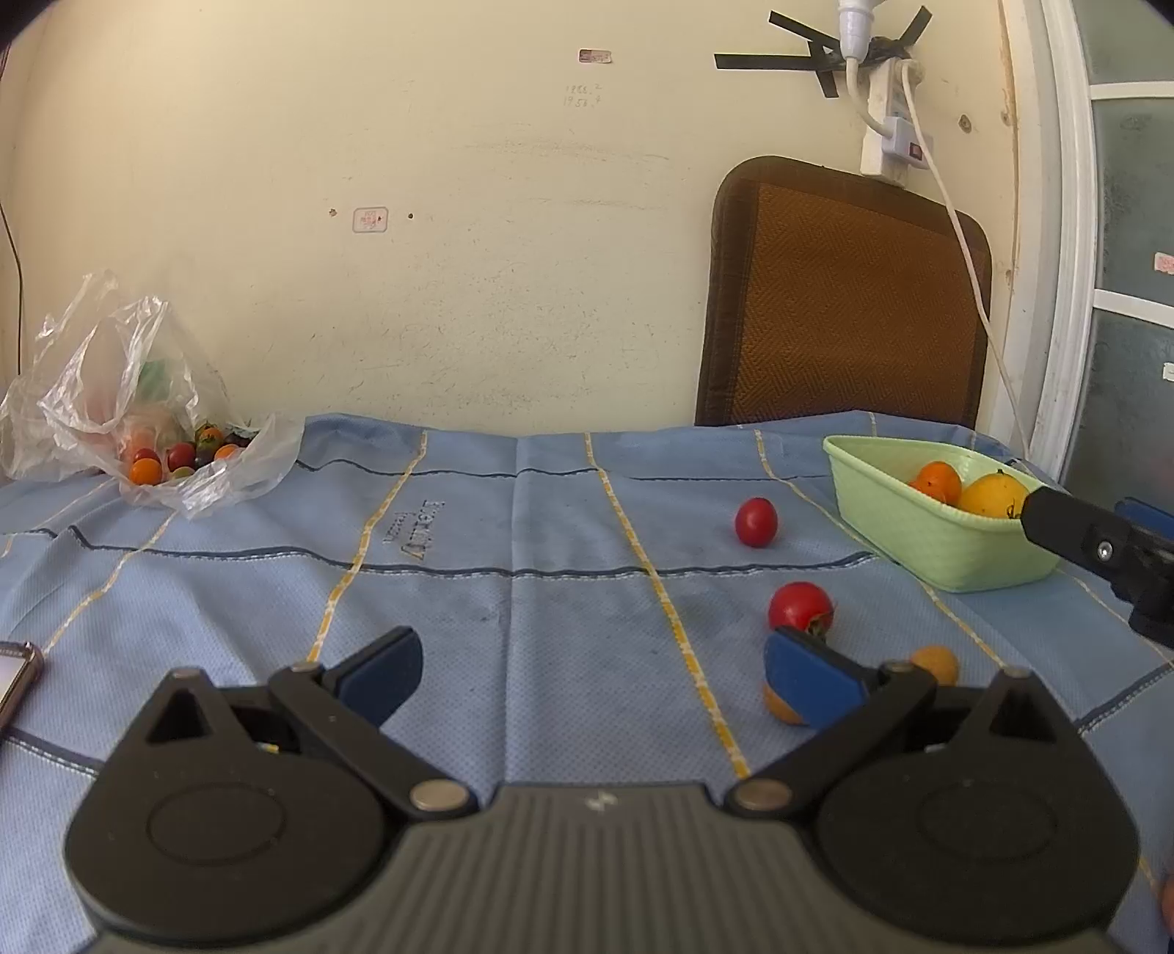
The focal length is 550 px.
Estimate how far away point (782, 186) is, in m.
0.430
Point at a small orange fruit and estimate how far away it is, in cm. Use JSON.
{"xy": [144, 472], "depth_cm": 33.0}
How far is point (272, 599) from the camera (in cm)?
22.8
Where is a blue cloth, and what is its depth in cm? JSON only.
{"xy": [556, 674], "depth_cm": 20.6}
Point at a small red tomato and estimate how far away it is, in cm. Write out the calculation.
Location: (756, 525)
Opposite edges: (756, 497), (756, 547)
Span in pixels = 547 - 497 = 50 px
Actual span ≈ 3.0 cm
Depth = focal length * actual span / span in pixels = 550 * 3.0 / 50 = 33.0 cm
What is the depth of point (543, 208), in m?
0.444
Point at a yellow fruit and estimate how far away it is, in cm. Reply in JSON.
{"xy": [996, 494], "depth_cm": 29.2}
